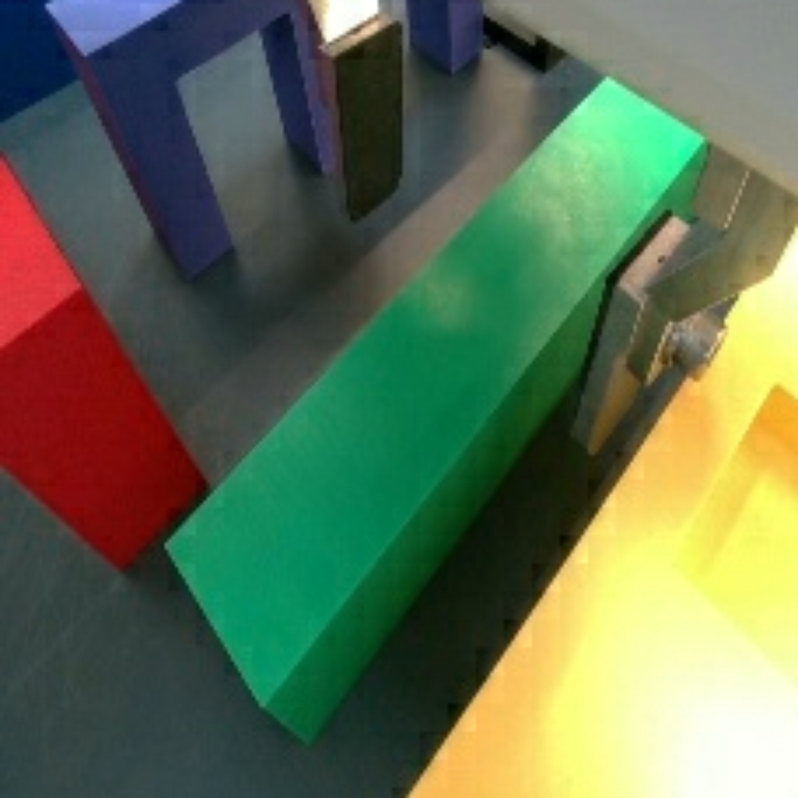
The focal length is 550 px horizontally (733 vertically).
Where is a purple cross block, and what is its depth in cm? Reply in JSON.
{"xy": [442, 19], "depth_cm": 23.6}
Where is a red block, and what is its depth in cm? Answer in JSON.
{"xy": [78, 428], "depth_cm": 12.5}
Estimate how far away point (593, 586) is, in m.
0.094
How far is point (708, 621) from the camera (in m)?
0.091
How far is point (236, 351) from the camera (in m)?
0.187
